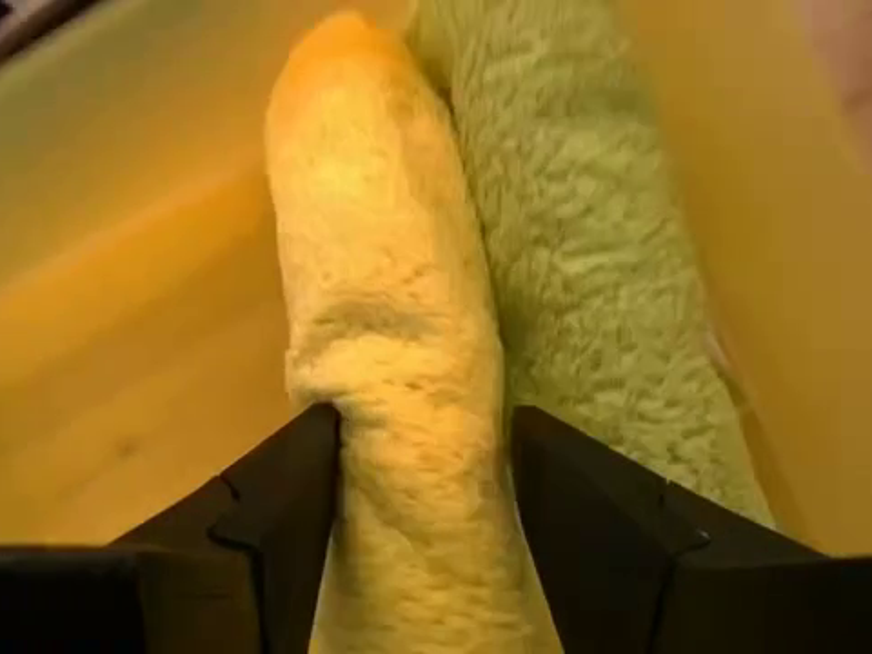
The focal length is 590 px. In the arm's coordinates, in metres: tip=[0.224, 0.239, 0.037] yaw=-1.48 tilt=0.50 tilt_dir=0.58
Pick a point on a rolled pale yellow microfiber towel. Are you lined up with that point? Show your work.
Rolled pale yellow microfiber towel: pixel (386, 346)
Going straight down, the gripper lands at: (435, 435)
Gap right in the image ≈ -0.007 m
Gap up in the image ≈ 0.016 m
Image right, in the arm's axes = (cos(yaw), sin(yaw)) = (cos(-1.48), sin(-1.48)) = (0.091, -0.996)
Image up, in the arm's axes = (-sin(yaw), cos(yaw)) = (0.996, 0.091)
Move = gap right · image right + gap up · image up = -0.007 · (0.091, -0.996) + 0.016 · (0.996, 0.091) = (0.015, 0.008) m
Goal = tip + move = (0.224, 0.239) + (0.015, 0.008) = (0.239, 0.247) m
Length of the move = √(0.015² + 0.008²) = 0.017 m
Lined up (within 0.02 m)? 0.017 < 0.02, so yes
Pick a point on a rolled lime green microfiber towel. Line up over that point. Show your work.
Rolled lime green microfiber towel: pixel (593, 273)
Going straight down, the gripper lands at: (435, 435)
Gap right in the image ≈ 0.029 m
Gap up in the image ≈ 0.030 m
Image right, in the arm's axes = (cos(yaw), sin(yaw)) = (cos(-1.48), sin(-1.48)) = (0.091, -0.996)
Image up, in the arm's axes = (-sin(yaw), cos(yaw)) = (0.996, 0.091)
Move = gap right · image right + gap up · image up = 0.029 · (0.091, -0.996) + 0.030 · (0.996, 0.091) = (0.033, -0.026) m
Goal = tip + move = (0.224, 0.239) + (0.033, -0.026) = (0.257, 0.213) m
Length of the move = √(0.033² + (-0.026)²) = 0.042 m
Already lined up (within 0.02 m)? 0.042 ≥ 0.02, so no
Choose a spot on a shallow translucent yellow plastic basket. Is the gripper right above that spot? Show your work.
Shallow translucent yellow plastic basket: pixel (68, 311)
Going straight down, the gripper lands at: (435, 435)
Gap right in the image ≈ -0.124 m
Gap up in the image ≈ 0.032 m
Image right, in the arm's axes = (cos(yaw), sin(yaw)) = (cos(-1.48), sin(-1.48)) = (0.091, -0.996)
Image up, in the arm's axes = (-sin(yaw), cos(yaw)) = (0.996, 0.091)
Move = gap right · image right + gap up · image up = -0.124 · (0.091, -0.996) + 0.032 · (0.996, 0.091) = (0.021, 0.126) m
Goal = tip + move = (0.224, 0.239) + (0.021, 0.126) = (0.245, 0.365) m
Length of the move = √(0.021² + 0.126²) = 0.128 m
Lined up (within 0.02 m)? 0.128 ≥ 0.02, so no
